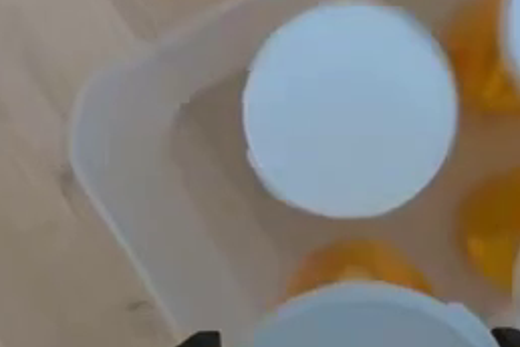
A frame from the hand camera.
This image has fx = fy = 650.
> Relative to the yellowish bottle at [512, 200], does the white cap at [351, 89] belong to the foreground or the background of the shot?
the foreground
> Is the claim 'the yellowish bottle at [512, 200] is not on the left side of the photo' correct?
yes
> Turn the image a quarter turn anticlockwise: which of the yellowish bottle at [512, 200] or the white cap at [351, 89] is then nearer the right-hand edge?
the yellowish bottle
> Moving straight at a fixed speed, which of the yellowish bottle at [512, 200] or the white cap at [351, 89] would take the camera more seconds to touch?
the yellowish bottle
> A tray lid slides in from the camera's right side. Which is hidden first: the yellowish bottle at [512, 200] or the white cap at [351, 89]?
the yellowish bottle
